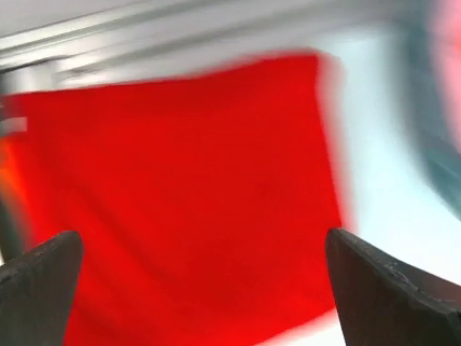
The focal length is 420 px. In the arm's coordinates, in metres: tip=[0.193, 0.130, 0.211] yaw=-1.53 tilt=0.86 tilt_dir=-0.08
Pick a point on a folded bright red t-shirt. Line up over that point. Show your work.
Folded bright red t-shirt: pixel (181, 219)
Going straight down, the gripper lands at: (171, 207)
Offset right in the image ~ 0.008 m
Offset up in the image ~ -0.009 m
Image right, in the arm's axes = (cos(yaw), sin(yaw)) = (cos(-1.53), sin(-1.53)) = (0.041, -0.999)
Image up, in the arm's axes = (-sin(yaw), cos(yaw)) = (0.999, 0.041)
Move = offset right * image right + offset up * image up = 0.008 * (0.041, -0.999) + (-0.009) * (0.999, 0.041) = (-0.009, -0.008) m
New position = tip + move = (0.193, 0.130) + (-0.009, -0.008) = (0.184, 0.122) m
Length of the move = sqrt((-0.009)**2 + (-0.008)**2) = 0.012 m
Lined up to begin with (within 0.02 m)? 0.012 < 0.02, so yes
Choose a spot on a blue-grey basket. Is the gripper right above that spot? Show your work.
Blue-grey basket: pixel (457, 198)
Going straight down, the gripper lands at: (171, 207)
Offset right in the image ~ 0.223 m
Offset up in the image ~ 0.006 m
Image right, in the arm's axes = (cos(yaw), sin(yaw)) = (cos(-1.53), sin(-1.53)) = (0.041, -0.999)
Image up, in the arm's axes = (-sin(yaw), cos(yaw)) = (0.999, 0.041)
Move = offset right * image right + offset up * image up = 0.223 * (0.041, -0.999) + 0.006 * (0.999, 0.041) = (0.015, -0.223) m
New position = tip + move = (0.193, 0.130) + (0.015, -0.223) = (0.208, -0.093) m
Length of the move = sqrt(0.015**2 + (-0.223)**2) = 0.224 m
Lined up (within 0.02 m)? 0.224 >= 0.02, so no
